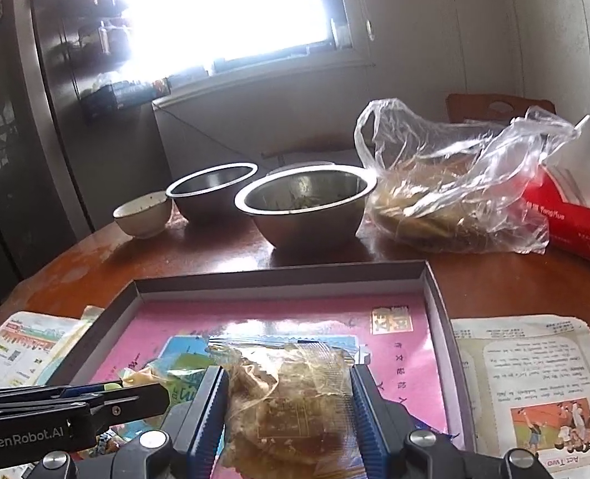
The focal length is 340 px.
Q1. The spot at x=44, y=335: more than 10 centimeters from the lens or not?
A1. Yep

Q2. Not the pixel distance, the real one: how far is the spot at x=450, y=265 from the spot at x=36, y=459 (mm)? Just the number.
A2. 373

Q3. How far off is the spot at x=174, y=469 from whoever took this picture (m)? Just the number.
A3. 0.062

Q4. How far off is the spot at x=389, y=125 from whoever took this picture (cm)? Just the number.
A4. 35.1

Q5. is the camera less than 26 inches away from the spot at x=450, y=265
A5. Yep

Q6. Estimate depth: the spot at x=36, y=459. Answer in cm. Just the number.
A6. 7.6

